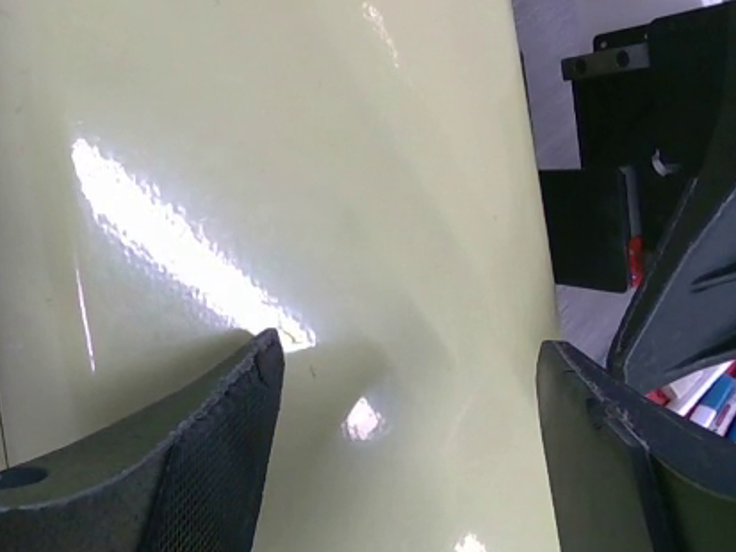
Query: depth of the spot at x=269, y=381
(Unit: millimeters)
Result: About 142 millimeters
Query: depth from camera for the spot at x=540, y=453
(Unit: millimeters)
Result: About 191 millimeters
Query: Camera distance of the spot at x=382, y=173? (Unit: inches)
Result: About 6.8 inches
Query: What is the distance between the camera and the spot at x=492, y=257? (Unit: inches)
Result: About 7.5 inches
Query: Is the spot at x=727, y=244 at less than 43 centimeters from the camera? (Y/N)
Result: Y
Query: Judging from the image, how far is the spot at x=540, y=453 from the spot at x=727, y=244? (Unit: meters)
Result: About 0.079 meters
